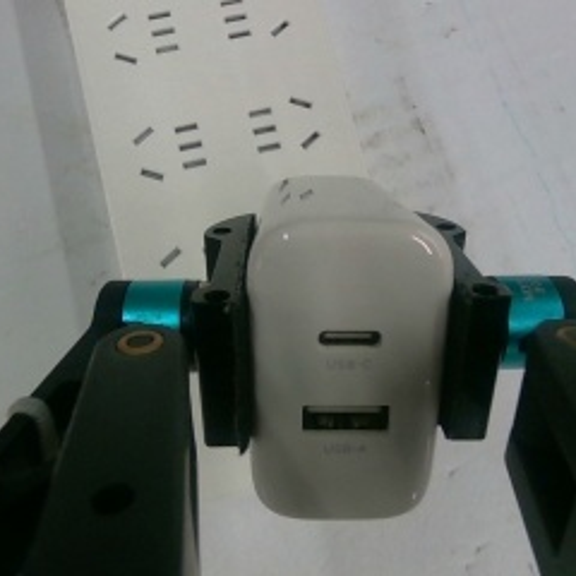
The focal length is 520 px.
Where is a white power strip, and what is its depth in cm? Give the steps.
Pixel: (214, 90)
Endpoints: (98, 146), (344, 94)
Size in pixels = sqrt((344 - 98)^2 + (146 - 94)^2) = 251 px
Physical size: about 8.4 cm
Distance = focal length * physical size / size in pixels = 520 * 8.4 / 251 = 17.4 cm
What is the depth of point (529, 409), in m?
0.076
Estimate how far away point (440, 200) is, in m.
0.207
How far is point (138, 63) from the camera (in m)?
0.176
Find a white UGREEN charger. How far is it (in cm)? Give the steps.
Pixel: (349, 277)
Endpoints: (253, 348), (442, 348)
Size in pixels = 442 - 253 = 189 px
Physical size: about 3.2 cm
Distance = focal length * physical size / size in pixels = 520 * 3.2 / 189 = 8.8 cm
